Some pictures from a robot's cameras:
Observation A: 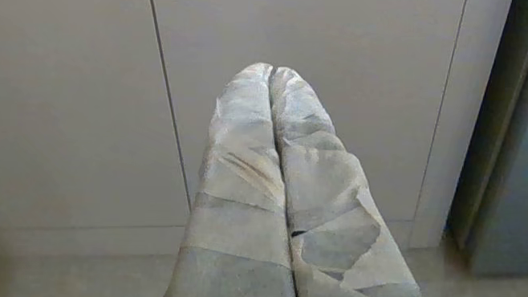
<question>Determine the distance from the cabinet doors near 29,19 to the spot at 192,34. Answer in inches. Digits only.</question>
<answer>11.1</answer>
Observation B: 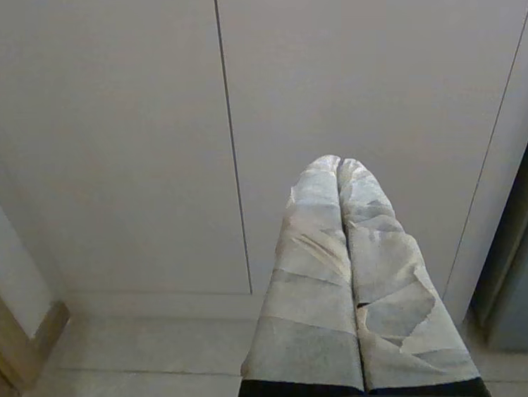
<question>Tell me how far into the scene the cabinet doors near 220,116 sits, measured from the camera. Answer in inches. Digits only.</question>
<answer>35.9</answer>
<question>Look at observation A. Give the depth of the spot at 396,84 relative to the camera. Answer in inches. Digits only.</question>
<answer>38.5</answer>
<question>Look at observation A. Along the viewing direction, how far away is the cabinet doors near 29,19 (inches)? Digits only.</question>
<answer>34.0</answer>
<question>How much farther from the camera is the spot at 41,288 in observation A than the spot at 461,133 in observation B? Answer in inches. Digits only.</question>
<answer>13.3</answer>
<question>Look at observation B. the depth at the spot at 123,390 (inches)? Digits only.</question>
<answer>45.3</answer>
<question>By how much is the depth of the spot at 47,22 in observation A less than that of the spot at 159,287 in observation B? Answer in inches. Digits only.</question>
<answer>14.9</answer>
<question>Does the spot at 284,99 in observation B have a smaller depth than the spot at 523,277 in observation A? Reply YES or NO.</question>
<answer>YES</answer>
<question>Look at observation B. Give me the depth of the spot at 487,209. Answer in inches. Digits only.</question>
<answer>38.9</answer>
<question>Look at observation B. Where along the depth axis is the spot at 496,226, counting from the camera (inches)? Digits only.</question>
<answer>39.8</answer>
